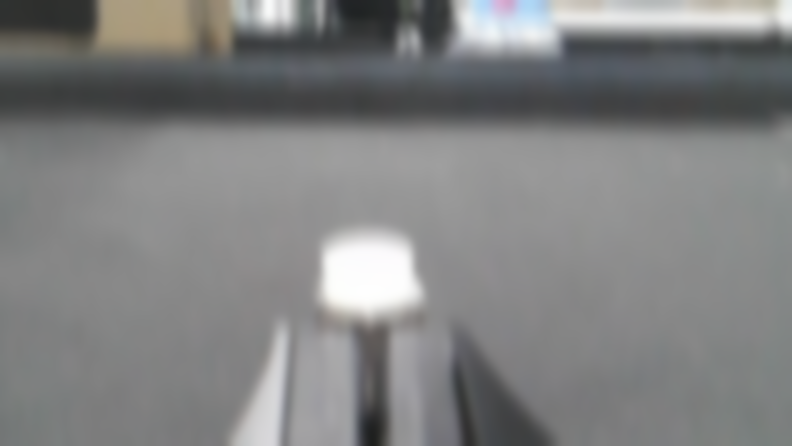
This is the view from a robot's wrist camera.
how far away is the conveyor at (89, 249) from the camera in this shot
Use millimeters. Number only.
563
